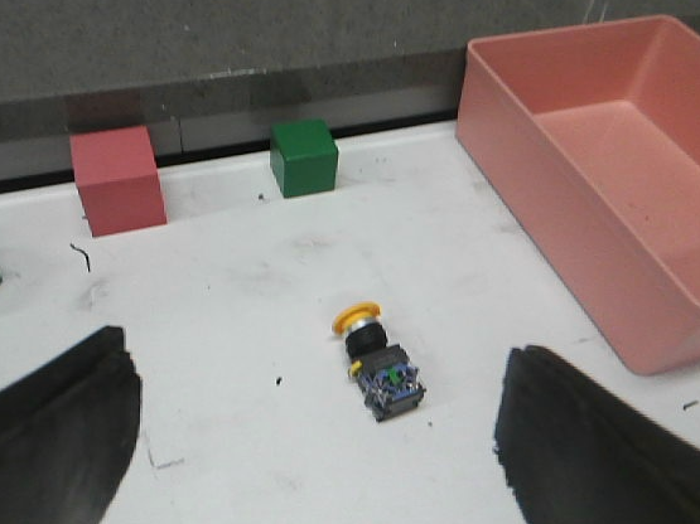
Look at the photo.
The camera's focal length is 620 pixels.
Input: Estimate depth: the spot at (140,106). Answer in inches.
Output: 20 inches
Input: how far apart the spot at (242,8) and the spot at (169,151)
Answer in inches.
Output: 6 inches
Input: I want to know how far the spot at (169,151) is from the camera. Answer in inches.
Output: 22 inches
